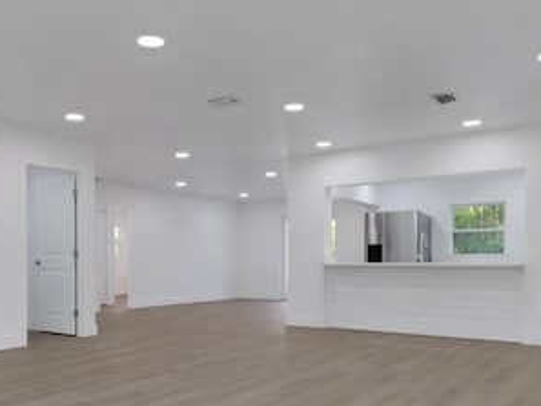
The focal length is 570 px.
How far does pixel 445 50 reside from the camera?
4555 millimetres

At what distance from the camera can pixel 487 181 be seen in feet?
33.8

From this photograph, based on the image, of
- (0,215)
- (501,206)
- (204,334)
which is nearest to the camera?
(0,215)

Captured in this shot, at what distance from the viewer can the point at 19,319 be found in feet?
20.6

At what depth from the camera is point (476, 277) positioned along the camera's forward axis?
24.2 ft

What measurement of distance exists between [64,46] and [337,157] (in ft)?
15.9

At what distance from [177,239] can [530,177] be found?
300 inches

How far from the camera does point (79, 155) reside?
7254mm

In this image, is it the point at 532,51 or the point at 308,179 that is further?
the point at 308,179

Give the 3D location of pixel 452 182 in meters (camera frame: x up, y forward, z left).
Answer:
(0.30, 10.61, -3.18)

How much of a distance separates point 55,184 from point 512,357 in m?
5.90

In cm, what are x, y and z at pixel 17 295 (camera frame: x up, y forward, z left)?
(-109, 630, 299)

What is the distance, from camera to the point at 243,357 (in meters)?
5.67

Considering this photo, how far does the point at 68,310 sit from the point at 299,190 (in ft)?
12.3

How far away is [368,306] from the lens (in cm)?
809

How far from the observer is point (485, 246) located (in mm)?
10224

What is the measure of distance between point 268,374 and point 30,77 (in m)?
3.30

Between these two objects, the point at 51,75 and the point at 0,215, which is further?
the point at 0,215

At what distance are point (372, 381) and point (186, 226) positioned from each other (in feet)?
28.7

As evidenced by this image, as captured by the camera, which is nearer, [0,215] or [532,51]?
[532,51]

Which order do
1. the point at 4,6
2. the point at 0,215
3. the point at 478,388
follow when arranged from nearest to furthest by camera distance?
the point at 4,6 → the point at 478,388 → the point at 0,215

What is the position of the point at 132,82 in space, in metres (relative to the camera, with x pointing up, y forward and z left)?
(1.05, 5.07, 1.24)

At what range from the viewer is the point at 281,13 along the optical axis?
380 centimetres
